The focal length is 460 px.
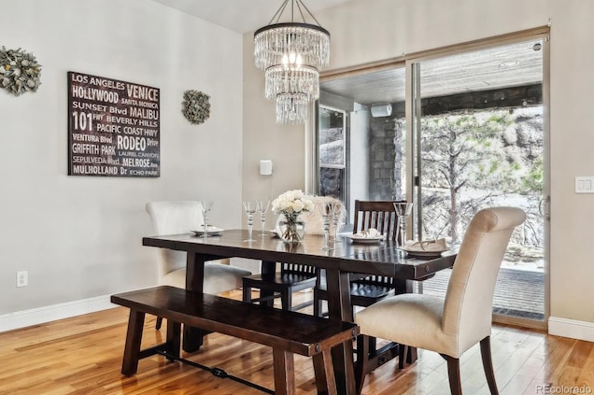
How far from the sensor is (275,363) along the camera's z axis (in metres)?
1.97

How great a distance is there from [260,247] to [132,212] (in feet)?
7.30

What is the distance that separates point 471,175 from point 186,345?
2.59 m

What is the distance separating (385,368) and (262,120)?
10.7 feet

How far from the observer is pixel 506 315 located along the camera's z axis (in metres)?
3.57

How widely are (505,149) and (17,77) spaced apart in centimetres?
380

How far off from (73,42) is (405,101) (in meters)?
2.89

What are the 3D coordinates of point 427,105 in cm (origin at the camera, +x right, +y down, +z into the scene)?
(114, -80, 402)

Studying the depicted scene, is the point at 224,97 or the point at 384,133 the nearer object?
the point at 384,133

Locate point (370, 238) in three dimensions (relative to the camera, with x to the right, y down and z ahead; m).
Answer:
(0.43, 0.24, 2.69)

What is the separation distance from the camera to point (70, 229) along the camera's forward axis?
3820mm

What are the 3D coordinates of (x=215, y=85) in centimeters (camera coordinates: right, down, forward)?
(-90, -123, 505)

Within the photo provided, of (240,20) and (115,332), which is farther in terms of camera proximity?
(240,20)

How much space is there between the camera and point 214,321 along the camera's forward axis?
2.13m

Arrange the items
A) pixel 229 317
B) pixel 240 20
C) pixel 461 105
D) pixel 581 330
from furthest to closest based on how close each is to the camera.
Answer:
1. pixel 240 20
2. pixel 461 105
3. pixel 581 330
4. pixel 229 317

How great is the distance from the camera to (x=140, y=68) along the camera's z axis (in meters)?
4.33

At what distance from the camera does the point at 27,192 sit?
356 centimetres

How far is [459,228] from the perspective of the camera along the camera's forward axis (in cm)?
389

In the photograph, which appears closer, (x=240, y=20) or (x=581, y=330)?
(x=581, y=330)

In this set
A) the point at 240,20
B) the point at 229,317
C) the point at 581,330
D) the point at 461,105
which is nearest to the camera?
the point at 229,317

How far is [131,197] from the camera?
4.25 m

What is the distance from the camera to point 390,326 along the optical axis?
210cm

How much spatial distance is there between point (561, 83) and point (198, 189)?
340 cm
